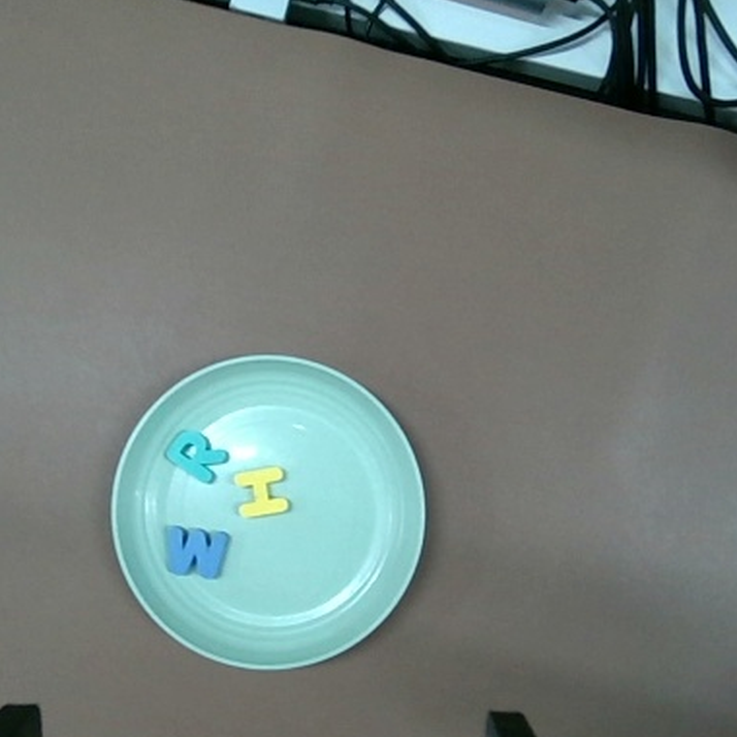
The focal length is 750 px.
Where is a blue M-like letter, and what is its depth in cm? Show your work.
Pixel: (194, 553)
Opposite edges: (167, 549), (224, 556)
Size in the image = sqrt((224 - 167)^2 + (556 - 549)^2) = 57 px
Real size ≈ 3.8 cm
Depth = focal length * real size / size in the image = 750 * 3.8 / 57 = 50.0 cm
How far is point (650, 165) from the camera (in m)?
0.50
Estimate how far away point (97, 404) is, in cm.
51.0
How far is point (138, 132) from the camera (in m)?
0.51
